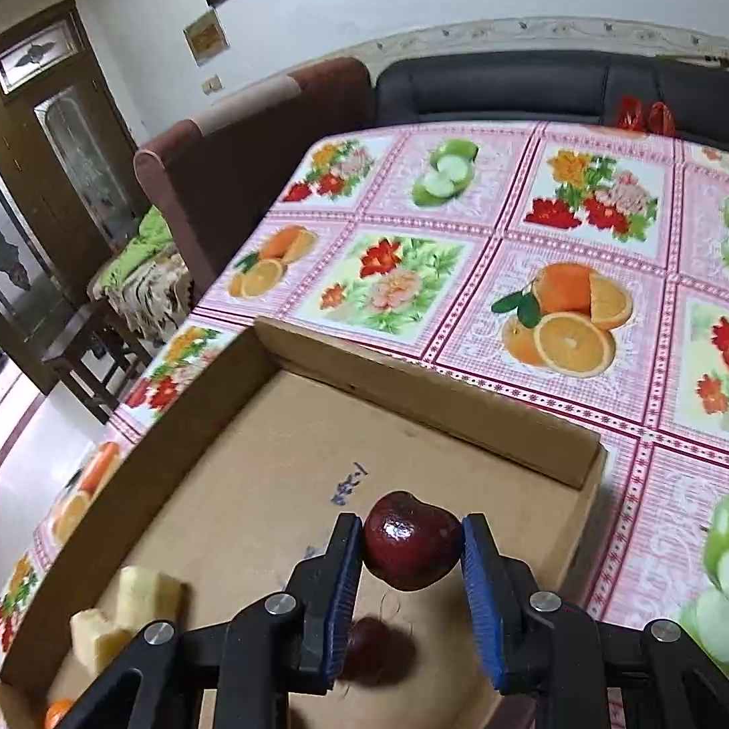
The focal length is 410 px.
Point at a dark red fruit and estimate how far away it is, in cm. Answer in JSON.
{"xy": [414, 543], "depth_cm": 11.0}
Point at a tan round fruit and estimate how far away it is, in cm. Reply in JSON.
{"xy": [570, 344], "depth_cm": 20.9}
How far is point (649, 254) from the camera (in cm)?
22.2
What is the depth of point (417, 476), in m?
0.184
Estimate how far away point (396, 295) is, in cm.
26.1
